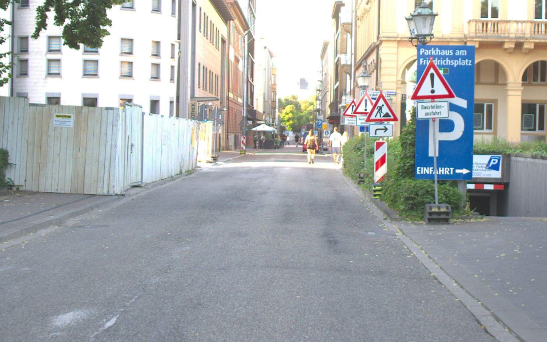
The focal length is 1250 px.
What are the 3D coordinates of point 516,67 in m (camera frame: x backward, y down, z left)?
(-73.19, -6.06, -14.29)

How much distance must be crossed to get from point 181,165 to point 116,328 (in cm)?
3139

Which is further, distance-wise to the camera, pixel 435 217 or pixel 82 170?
pixel 82 170

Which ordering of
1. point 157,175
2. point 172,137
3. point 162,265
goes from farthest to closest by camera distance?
1. point 172,137
2. point 157,175
3. point 162,265

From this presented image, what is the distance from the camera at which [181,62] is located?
6878cm

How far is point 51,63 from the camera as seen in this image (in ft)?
216

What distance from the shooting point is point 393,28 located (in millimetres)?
76268

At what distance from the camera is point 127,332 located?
32.0ft

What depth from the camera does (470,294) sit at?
13.0 m

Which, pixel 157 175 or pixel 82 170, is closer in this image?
pixel 82 170

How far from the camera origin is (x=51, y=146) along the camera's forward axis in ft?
93.8

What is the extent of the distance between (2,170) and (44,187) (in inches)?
90.1

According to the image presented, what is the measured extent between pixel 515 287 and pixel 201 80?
61272 mm

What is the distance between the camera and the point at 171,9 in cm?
6769

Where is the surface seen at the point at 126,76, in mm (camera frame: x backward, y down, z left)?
(-65789, -4943, 7784)

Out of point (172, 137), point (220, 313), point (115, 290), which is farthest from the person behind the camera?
point (172, 137)

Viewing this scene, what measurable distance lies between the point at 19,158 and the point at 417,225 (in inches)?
397

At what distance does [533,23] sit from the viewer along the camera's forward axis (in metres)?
72.9

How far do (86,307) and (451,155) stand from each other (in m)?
13.7

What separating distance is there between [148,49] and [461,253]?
166 ft

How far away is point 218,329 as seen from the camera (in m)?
10.1

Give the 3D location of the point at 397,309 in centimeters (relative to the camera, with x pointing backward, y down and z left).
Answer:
(-1159, 128, -115)

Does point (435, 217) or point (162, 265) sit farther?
point (435, 217)
